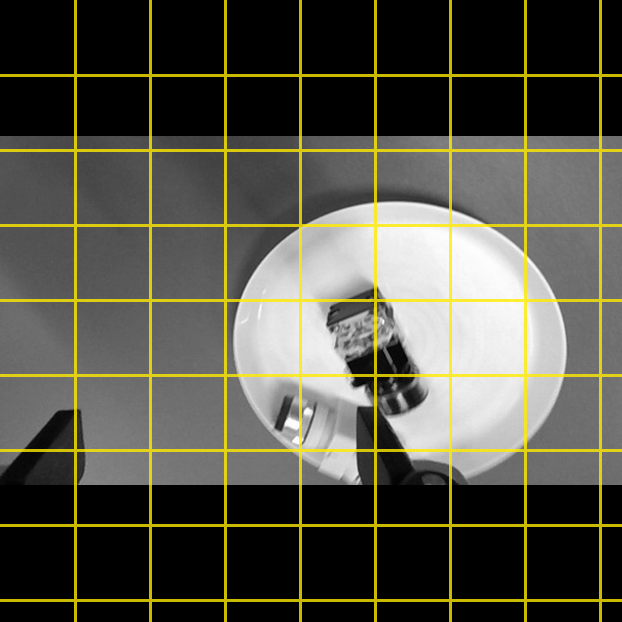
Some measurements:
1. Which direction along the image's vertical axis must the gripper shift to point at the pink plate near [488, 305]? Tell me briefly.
Nudge it up.
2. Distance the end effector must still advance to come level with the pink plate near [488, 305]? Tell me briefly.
9.7 centimetres forward.
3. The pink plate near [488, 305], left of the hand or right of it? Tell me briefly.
Right, that's it.
